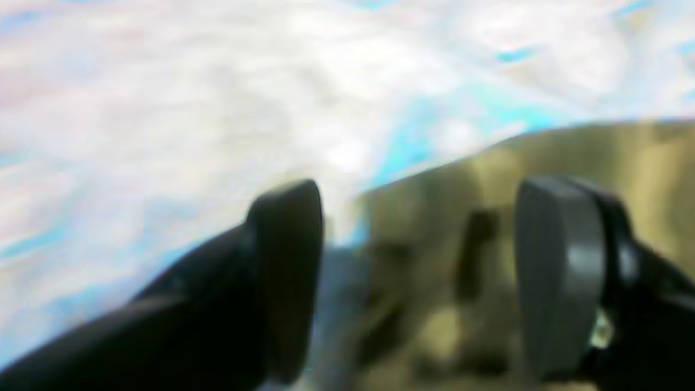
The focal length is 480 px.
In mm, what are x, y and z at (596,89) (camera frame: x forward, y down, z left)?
(182, -43, -99)

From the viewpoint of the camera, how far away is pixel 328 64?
201mm

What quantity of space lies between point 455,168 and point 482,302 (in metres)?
0.053

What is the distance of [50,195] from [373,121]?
0.127 meters

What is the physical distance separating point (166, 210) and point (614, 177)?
175 mm

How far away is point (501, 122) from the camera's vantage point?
186 mm

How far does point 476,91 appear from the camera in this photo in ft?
0.621

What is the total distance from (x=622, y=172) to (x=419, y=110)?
8.5cm

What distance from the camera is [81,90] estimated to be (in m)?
0.216

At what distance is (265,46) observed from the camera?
0.207 meters

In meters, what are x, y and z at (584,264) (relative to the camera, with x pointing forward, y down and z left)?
(0.073, 0.011, -0.039)

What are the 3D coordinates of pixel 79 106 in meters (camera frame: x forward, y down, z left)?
(0.215, -0.034, 0.103)

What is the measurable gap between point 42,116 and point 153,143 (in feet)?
0.150

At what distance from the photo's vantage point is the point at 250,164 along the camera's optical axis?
199mm

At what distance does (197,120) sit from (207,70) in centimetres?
2.1

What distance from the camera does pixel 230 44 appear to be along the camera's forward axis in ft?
0.687

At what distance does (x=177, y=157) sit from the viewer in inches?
8.02

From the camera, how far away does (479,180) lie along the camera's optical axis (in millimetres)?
184
